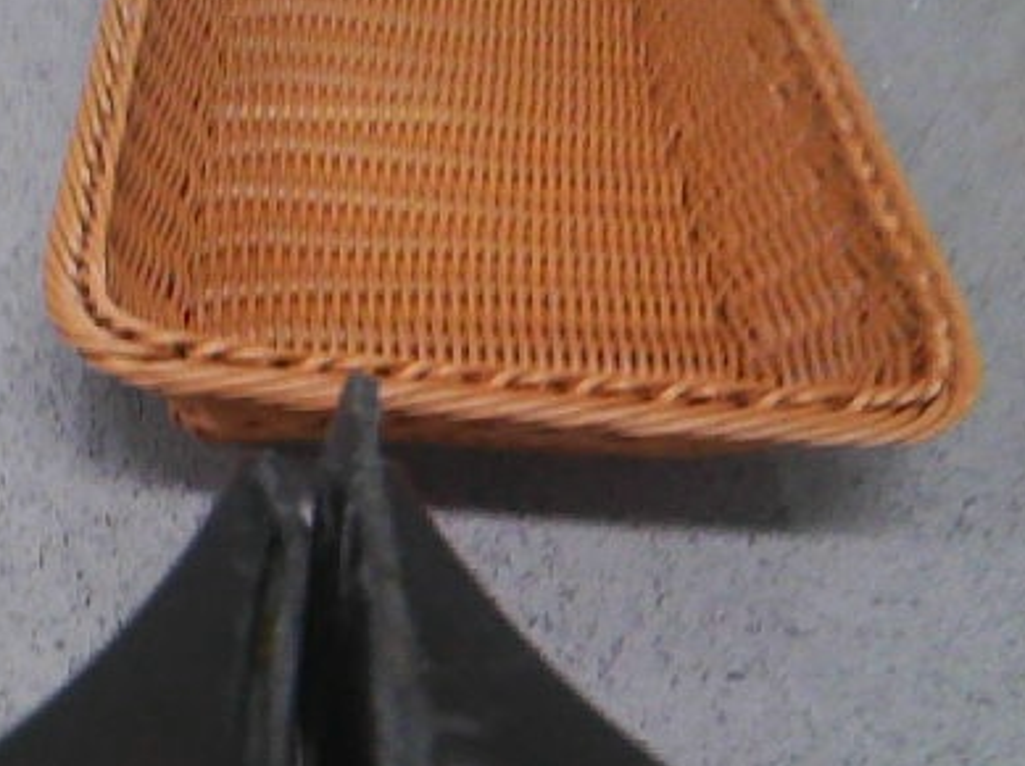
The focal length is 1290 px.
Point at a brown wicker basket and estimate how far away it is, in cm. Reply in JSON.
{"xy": [475, 111], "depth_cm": 47.3}
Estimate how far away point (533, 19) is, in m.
0.526
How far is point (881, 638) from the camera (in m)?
0.350
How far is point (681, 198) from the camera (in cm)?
44.8
